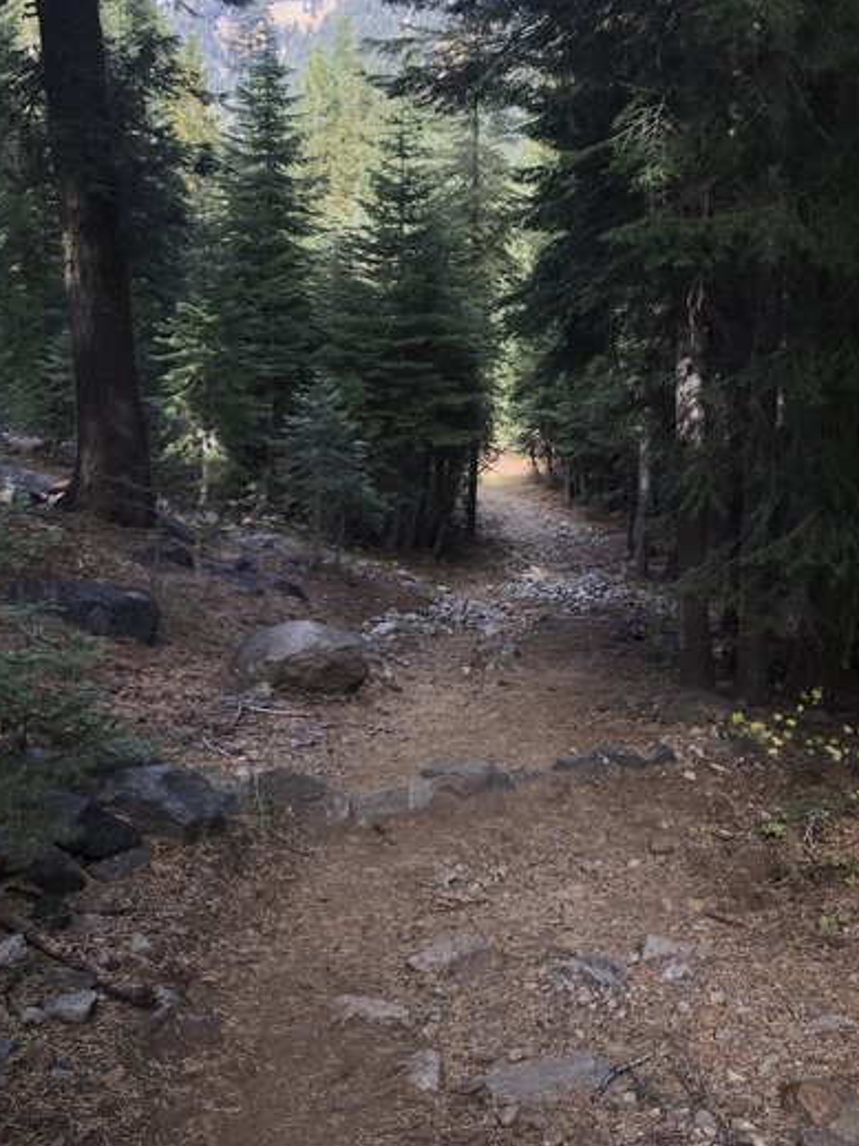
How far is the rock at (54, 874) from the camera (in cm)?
497.3
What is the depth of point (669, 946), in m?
5.582
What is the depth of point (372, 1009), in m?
4.938
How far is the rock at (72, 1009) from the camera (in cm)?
420.3
